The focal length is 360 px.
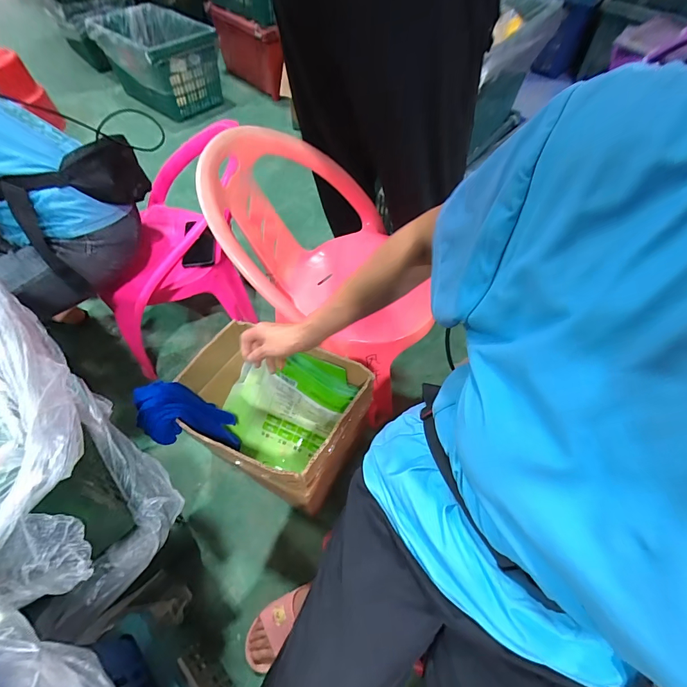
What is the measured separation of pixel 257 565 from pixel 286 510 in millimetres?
123

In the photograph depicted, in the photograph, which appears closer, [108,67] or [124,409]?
[124,409]

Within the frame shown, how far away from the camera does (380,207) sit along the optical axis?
1.230 m

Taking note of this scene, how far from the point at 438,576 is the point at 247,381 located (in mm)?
614

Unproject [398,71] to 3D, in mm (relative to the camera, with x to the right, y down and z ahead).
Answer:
(105, -522, 693)

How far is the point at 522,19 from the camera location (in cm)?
102.9

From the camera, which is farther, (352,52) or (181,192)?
(181,192)

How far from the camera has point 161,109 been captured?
1.693 meters

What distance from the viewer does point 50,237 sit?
0.664 m

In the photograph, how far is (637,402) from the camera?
159 mm

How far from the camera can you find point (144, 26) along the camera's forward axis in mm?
1713

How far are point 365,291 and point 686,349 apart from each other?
358 mm

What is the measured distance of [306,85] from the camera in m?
0.633

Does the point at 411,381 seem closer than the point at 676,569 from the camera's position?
No

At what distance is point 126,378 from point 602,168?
1176 mm

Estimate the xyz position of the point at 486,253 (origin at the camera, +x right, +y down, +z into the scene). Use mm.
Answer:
(94, -59, 237)

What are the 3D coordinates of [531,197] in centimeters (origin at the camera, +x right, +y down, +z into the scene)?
(10.4, -8.1, 19.9)

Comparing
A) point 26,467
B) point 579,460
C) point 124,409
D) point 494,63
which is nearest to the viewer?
point 579,460

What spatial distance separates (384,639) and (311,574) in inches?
18.62

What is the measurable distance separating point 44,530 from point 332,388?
500 mm

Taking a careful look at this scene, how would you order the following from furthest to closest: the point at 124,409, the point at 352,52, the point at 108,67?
the point at 108,67
the point at 124,409
the point at 352,52

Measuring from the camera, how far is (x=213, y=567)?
2.552 ft

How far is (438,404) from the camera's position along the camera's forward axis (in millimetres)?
382
